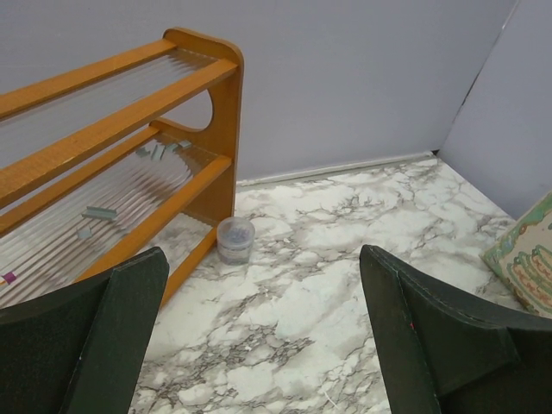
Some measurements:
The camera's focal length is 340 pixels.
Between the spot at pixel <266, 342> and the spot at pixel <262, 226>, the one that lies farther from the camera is the spot at pixel <262, 226>.
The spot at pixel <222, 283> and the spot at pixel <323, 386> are 200 mm apart.
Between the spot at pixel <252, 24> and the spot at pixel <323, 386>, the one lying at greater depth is the spot at pixel <252, 24>.
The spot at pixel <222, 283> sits 508 mm from the camera.
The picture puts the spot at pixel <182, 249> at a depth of 543 mm.
